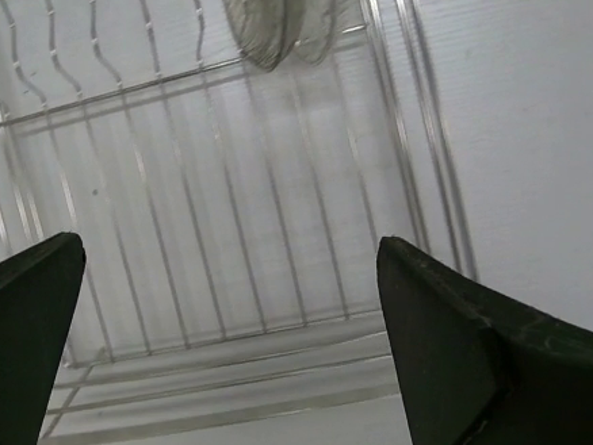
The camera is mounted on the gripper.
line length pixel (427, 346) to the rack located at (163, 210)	318 millimeters.
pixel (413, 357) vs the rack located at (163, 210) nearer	Pixel (413, 357).
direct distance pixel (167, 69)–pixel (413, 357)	324 millimeters.
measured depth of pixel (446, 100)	380 millimeters.
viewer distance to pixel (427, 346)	112 millimeters.
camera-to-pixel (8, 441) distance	104 millimeters.
